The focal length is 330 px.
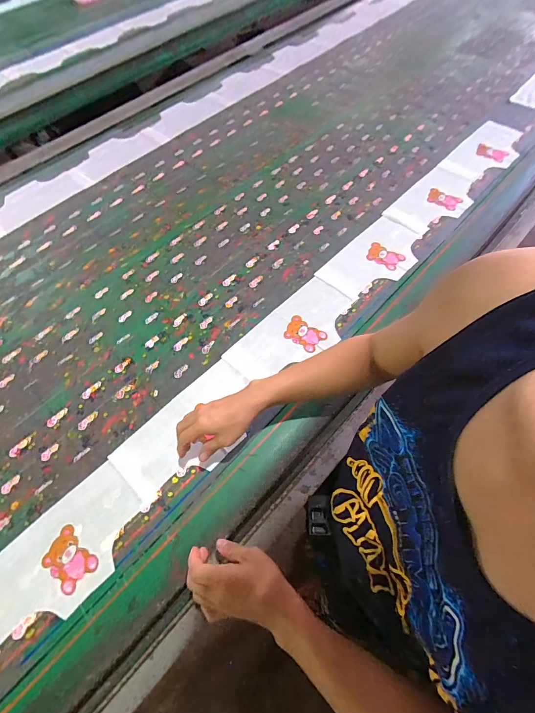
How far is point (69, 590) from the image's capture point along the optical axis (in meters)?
0.491

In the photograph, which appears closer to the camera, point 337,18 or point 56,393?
point 56,393

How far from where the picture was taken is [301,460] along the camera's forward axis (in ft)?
1.917

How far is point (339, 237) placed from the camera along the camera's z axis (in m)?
0.806

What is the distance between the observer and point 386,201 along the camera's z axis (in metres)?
0.859

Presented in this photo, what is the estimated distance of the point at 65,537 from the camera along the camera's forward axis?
526 millimetres

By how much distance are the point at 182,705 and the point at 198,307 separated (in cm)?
134.9

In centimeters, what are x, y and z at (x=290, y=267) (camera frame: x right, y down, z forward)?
(5.4, -21.3, 77.9)

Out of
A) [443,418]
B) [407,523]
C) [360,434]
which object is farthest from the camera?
[360,434]

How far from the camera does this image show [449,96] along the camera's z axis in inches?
43.77

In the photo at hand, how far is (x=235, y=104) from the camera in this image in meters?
1.131

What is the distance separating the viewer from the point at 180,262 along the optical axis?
0.807 metres

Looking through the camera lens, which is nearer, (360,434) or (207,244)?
(360,434)

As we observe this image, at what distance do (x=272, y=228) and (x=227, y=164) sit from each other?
310mm

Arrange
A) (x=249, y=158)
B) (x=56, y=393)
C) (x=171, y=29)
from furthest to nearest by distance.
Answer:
(x=171, y=29)
(x=249, y=158)
(x=56, y=393)

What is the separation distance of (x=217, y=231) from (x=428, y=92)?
0.944 m

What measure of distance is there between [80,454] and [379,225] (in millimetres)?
832

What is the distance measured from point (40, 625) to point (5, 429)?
335 millimetres

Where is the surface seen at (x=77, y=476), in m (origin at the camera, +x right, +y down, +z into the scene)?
(-0.332, 0.209, 0.569)

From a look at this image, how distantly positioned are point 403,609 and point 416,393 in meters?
0.245

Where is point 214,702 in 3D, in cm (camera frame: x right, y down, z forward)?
(-17.7, 116.8, 109.9)

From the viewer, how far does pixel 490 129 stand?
0.995m

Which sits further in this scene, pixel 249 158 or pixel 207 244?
pixel 249 158
